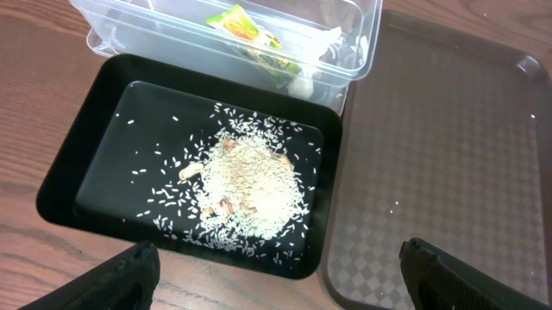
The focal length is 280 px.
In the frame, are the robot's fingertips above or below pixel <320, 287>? above
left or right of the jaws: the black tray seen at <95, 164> left
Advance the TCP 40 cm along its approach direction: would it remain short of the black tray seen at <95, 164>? no
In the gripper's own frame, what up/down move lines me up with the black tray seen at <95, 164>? 7.0 cm down
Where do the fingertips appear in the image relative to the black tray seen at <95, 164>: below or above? below
